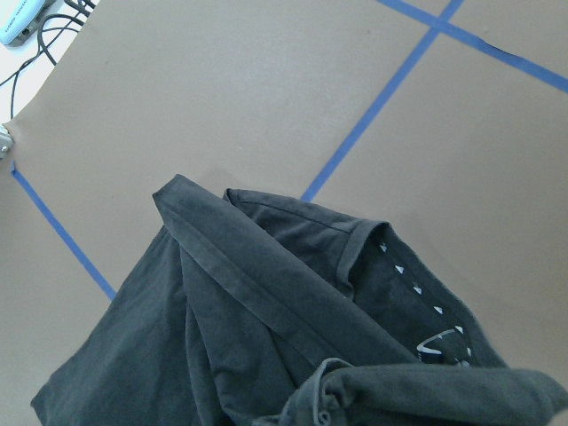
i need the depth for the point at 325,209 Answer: I'd estimate 35.7 centimetres.
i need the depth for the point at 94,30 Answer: I'd estimate 52.7 centimetres.
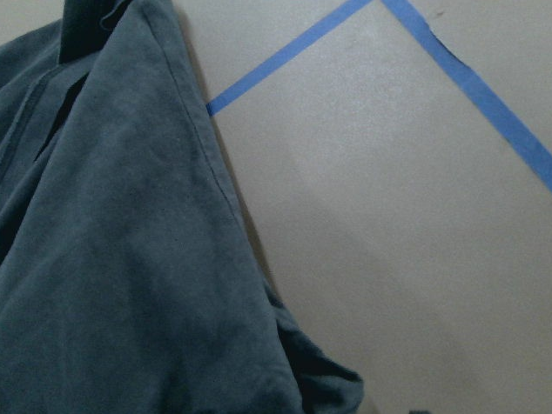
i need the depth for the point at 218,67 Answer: I'd estimate 24.8 centimetres.
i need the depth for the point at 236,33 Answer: I'd estimate 25.0 centimetres.
